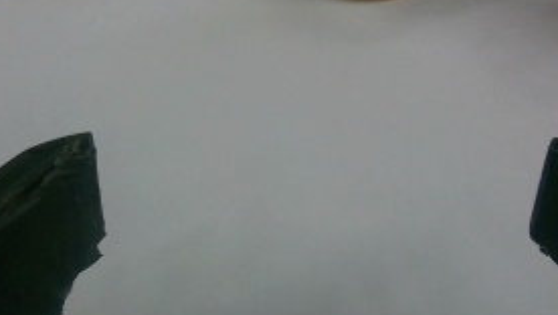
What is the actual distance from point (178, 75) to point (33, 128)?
8.6 centimetres

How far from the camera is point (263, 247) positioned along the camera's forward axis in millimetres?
187

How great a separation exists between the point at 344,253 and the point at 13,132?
0.612 feet

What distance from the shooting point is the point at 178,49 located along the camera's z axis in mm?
285

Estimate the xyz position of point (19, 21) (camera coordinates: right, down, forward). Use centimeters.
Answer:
(-19.0, -10.0, 31.3)

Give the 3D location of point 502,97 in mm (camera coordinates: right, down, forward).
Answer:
(127, -34, 248)

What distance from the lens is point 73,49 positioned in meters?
0.287

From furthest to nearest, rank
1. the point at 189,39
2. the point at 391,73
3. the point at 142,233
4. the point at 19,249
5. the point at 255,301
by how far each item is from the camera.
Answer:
the point at 189,39 > the point at 391,73 > the point at 142,233 > the point at 255,301 > the point at 19,249

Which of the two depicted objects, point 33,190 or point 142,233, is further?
point 142,233

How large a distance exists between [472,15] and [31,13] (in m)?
0.323

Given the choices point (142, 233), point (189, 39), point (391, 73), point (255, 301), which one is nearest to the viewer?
point (255, 301)

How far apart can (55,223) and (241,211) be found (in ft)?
0.426

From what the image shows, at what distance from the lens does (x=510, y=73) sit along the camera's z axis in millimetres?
262

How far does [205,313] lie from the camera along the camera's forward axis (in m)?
0.169

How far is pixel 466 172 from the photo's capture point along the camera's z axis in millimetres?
213

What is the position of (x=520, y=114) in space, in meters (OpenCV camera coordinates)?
(0.132, -0.024, 0.239)

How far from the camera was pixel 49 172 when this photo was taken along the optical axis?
73 mm

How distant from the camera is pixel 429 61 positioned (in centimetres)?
27.2

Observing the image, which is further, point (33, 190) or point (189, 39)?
point (189, 39)

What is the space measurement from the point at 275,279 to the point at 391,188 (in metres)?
0.070

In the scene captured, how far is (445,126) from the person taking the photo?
0.234 meters

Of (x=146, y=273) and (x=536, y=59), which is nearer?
(x=146, y=273)

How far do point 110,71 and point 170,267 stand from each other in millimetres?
145
